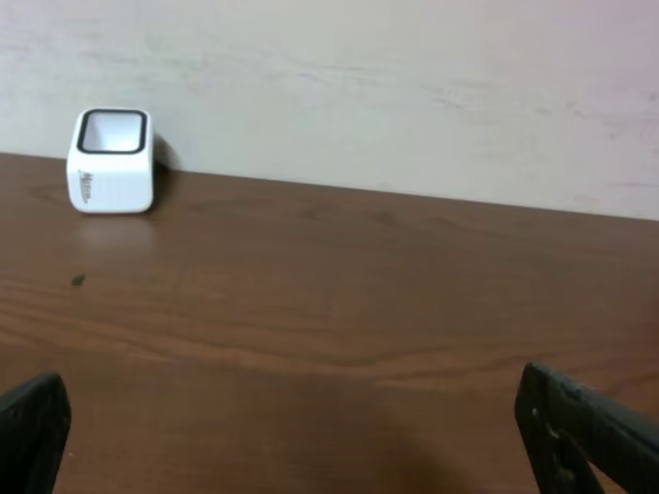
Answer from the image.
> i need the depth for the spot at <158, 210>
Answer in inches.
about 19.5 in
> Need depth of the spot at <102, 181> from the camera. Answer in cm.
about 44.1 cm
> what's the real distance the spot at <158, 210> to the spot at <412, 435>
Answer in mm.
about 360 mm
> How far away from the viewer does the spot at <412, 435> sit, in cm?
about 29.5 cm
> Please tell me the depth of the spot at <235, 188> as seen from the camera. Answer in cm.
about 57.4 cm
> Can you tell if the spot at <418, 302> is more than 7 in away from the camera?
yes
